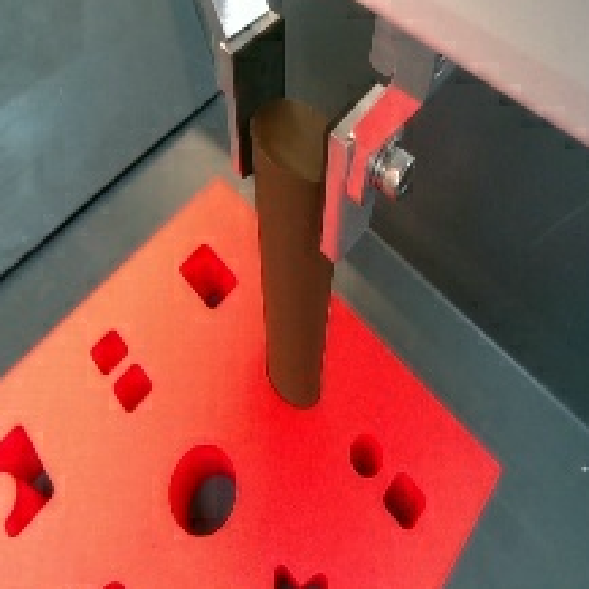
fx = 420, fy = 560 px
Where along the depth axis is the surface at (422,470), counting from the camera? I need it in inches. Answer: Roughly 9.1 inches.
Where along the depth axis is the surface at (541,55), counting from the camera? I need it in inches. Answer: Roughly 2.4 inches.
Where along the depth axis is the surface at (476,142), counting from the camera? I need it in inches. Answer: Roughly 10.8 inches.
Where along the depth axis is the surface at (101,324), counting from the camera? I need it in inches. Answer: Roughly 10.1 inches.
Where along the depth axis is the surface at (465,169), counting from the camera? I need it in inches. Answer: Roughly 11.2 inches.
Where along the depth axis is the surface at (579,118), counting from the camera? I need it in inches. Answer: Roughly 2.5 inches.
